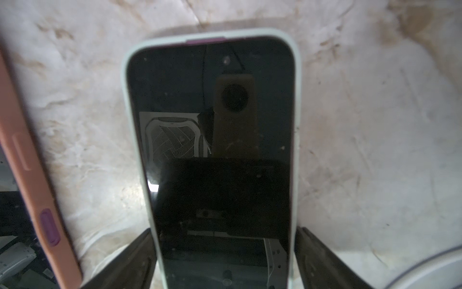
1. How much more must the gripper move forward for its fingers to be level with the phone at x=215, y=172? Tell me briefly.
0.2 in or so.
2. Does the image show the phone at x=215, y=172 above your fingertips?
Yes.
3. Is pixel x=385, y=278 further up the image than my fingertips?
No.
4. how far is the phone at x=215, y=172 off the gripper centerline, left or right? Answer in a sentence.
My estimate is 0.3 in to the left.
